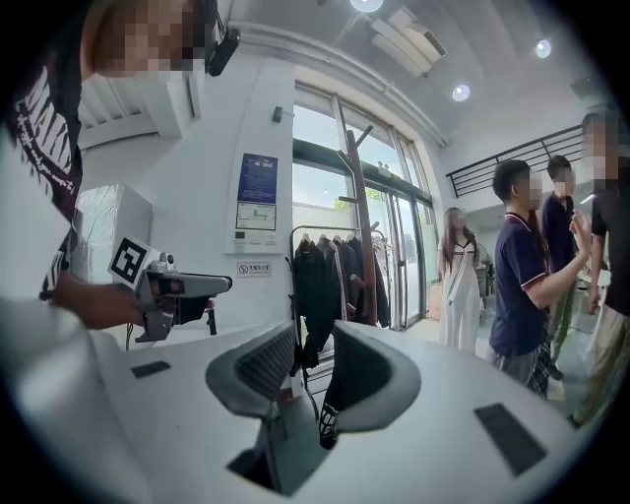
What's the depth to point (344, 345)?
0.09 metres
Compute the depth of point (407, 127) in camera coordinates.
2.81 metres
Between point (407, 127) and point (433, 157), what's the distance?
1.15 metres
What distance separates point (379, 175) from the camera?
2.15 metres
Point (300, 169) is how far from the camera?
1.68 metres
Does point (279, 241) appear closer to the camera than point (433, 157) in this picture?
Yes
